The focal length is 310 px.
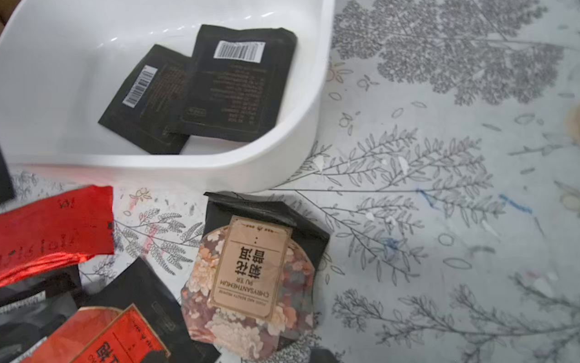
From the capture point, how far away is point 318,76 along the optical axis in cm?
13.5

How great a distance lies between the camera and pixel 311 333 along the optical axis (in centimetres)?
15.9

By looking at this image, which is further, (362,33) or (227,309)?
(362,33)

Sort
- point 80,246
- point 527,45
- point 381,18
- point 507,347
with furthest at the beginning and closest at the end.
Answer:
point 381,18, point 527,45, point 80,246, point 507,347

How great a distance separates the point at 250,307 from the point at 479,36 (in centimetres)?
20.0

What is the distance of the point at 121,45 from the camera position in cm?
26.3

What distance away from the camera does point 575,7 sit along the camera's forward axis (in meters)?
0.203

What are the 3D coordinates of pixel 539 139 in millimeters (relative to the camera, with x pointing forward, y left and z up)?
(179, -123, 19)

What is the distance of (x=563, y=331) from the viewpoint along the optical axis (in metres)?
0.147

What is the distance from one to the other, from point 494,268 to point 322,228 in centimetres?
7.9

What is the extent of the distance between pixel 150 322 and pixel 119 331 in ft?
0.059

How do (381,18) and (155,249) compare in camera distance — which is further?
(381,18)

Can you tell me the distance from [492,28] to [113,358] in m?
0.282

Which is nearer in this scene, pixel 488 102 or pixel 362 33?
pixel 488 102

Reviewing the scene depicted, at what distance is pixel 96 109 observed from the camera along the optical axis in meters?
0.241

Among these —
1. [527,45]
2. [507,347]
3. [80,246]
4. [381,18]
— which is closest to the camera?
[507,347]

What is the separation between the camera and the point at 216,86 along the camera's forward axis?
8.38 inches

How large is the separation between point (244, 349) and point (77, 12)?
0.919 ft

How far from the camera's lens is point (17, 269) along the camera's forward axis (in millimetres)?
167

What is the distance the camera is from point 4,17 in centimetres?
27.9

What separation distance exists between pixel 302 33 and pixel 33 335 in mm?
253

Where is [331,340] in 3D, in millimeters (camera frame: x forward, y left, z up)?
(157, -19, -74)

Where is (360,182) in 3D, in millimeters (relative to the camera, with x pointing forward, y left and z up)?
(185, -39, -1)
